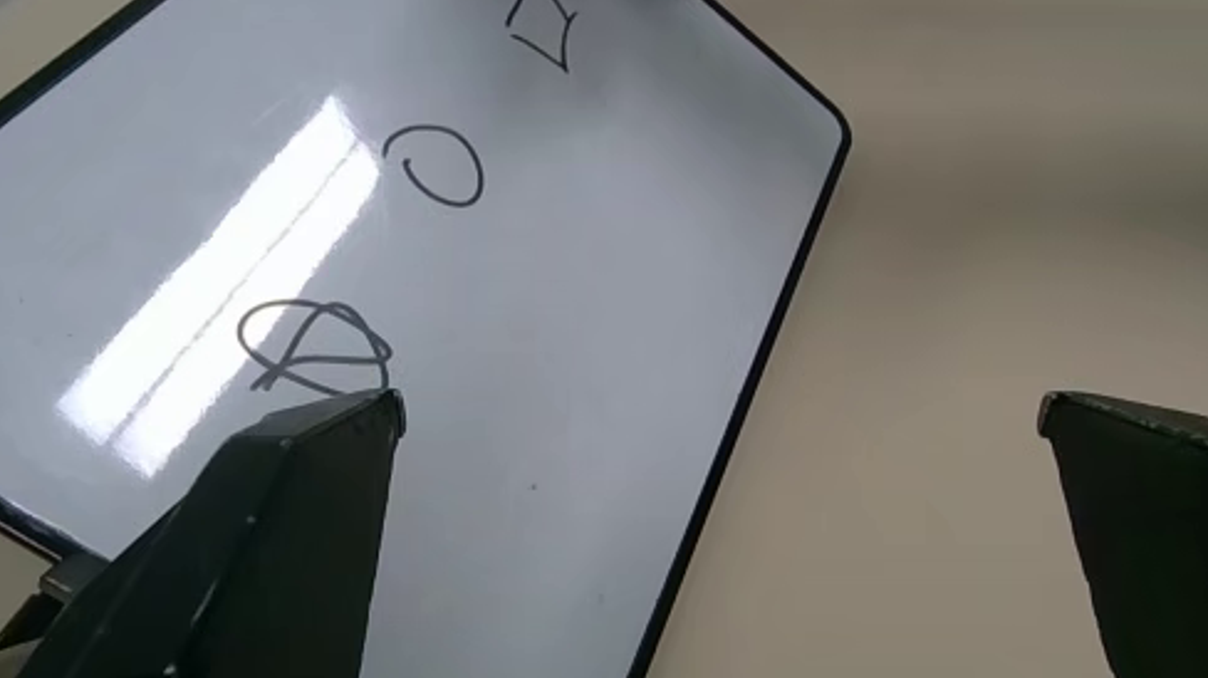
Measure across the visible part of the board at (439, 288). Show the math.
Actual size ≈ 19.3 cm
Edges: (53, 64), (727, 456)
Size in the image = √((727 - 53)² + (456 - 64)²) = 780 px
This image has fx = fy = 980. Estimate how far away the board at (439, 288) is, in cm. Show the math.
Distance = focal length · actual size / size in the image = 980 · 19.3 / 780 = 24.2 cm
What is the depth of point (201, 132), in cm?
23.0
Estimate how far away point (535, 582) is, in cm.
23.2
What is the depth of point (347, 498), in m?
0.088
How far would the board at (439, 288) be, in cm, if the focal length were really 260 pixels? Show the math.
Distance = focal length · actual size / size in the image = 260 · 19.3 / 780 = 6.4 cm
